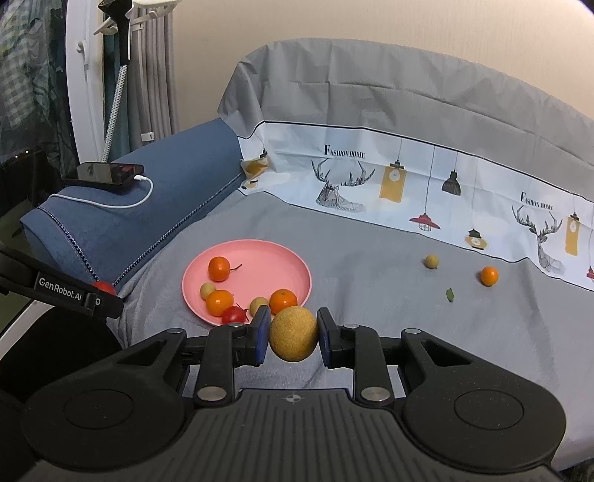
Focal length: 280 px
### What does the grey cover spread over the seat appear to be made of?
Fabric

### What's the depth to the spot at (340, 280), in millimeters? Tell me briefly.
The depth is 464 millimetres.

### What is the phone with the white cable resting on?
The blue padded armrest

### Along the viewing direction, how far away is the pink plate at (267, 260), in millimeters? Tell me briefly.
488 millimetres, roughly.

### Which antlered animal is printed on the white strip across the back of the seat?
A deer

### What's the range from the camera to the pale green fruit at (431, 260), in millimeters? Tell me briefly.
Maybe 490 millimetres.

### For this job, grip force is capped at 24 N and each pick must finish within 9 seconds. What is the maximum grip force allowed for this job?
The maximum grip force is 24 N.

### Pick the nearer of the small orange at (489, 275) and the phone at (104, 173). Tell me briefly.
Going with the phone.

